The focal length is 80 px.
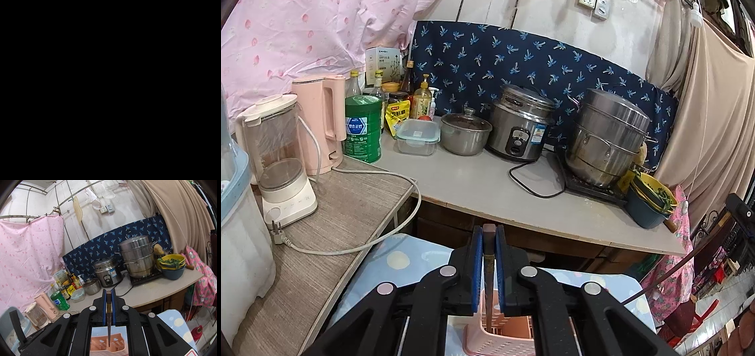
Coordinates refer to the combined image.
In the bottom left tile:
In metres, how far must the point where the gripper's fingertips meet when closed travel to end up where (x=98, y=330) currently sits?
0.437

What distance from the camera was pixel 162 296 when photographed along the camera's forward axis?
434 millimetres

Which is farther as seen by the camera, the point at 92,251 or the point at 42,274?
the point at 92,251

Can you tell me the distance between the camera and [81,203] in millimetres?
888

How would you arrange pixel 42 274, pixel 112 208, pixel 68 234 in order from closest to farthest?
pixel 42 274
pixel 112 208
pixel 68 234

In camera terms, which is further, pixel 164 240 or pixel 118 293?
pixel 164 240

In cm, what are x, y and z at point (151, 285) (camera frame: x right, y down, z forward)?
(32.6, 11.5, 58.5)

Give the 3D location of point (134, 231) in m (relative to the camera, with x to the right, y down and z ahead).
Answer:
(0.292, -0.447, 0.853)

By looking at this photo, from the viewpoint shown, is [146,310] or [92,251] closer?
[146,310]

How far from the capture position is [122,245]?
0.627 meters

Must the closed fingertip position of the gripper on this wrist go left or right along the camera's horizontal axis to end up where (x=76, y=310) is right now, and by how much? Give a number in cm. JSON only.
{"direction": "left", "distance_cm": 26.4}

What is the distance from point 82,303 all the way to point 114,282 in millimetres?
368

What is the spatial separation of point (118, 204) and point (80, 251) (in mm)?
811

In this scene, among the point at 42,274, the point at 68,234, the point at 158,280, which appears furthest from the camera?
the point at 68,234

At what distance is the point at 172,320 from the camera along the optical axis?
10.57 inches

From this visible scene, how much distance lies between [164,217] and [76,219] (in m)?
1.139

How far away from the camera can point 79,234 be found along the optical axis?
1058 mm

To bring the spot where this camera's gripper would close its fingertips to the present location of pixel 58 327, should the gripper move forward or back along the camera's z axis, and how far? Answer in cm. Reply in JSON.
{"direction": "back", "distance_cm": 8.8}

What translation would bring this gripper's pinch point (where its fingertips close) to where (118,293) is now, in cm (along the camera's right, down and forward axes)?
(7.7, 15.1, 54.2)

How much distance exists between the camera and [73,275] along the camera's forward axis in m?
0.980

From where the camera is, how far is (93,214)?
0.945 metres

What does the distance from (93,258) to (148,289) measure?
744mm

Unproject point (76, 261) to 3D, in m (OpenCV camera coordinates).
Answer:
(-0.456, -0.132, 1.096)

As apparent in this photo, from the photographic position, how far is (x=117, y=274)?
0.806 metres

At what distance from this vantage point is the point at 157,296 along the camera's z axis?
45.6 centimetres

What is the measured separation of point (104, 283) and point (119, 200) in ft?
3.562

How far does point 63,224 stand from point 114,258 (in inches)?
38.58
